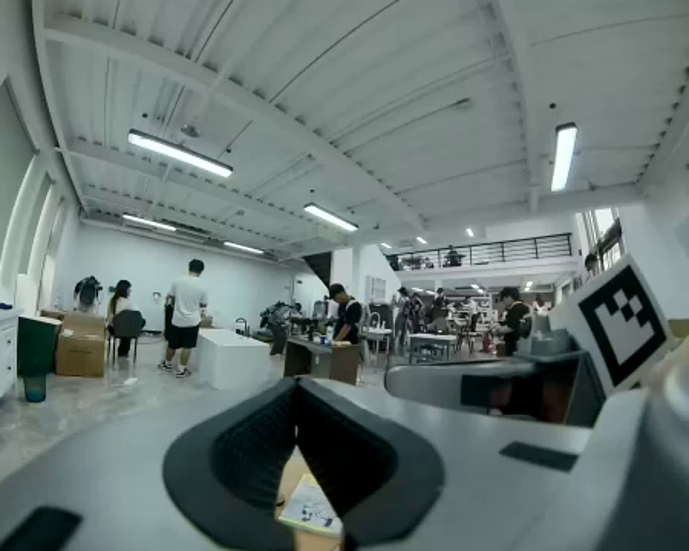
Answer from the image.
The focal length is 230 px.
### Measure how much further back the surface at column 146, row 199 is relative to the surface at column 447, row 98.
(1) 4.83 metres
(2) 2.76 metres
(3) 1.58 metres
(3)

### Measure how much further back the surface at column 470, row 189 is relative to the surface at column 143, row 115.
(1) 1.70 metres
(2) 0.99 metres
(1)

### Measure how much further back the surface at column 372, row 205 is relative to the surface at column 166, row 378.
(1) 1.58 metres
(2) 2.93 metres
(1)

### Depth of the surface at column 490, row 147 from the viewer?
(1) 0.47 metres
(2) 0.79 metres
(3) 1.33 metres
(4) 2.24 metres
(4)

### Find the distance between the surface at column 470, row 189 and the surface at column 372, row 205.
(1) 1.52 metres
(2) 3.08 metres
(1)

